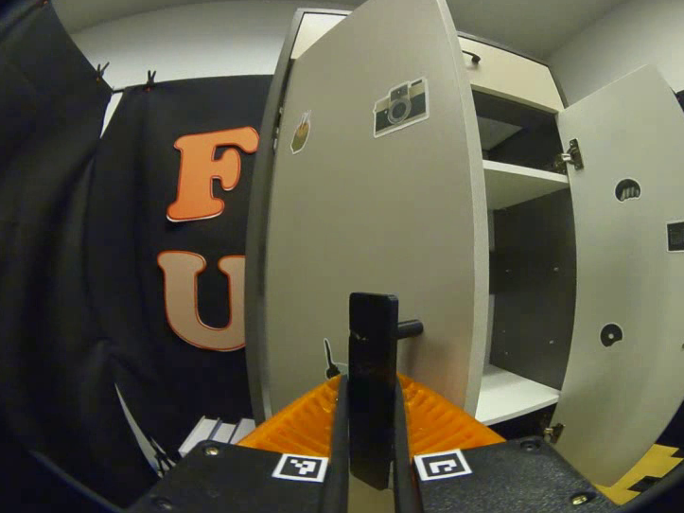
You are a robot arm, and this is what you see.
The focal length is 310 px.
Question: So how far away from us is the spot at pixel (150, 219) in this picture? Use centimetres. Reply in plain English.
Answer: The camera sees the spot at pixel (150, 219) at a depth of 75.0 centimetres.

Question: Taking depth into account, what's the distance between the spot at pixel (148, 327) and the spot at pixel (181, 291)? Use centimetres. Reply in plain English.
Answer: Going straight from the spot at pixel (148, 327) to the spot at pixel (181, 291) covers 19.0 centimetres.

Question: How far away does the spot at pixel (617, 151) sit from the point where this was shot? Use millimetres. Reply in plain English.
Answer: The spot at pixel (617, 151) lies at roughly 285 millimetres from the camera.

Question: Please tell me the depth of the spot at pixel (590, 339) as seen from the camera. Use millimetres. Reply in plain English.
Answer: Seen from the camera, the spot at pixel (590, 339) lies at a depth of 354 millimetres.

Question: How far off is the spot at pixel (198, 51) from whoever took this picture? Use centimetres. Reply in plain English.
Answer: From the lens, the spot at pixel (198, 51) is about 123.5 centimetres away.

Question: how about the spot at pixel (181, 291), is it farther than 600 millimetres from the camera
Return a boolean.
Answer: True

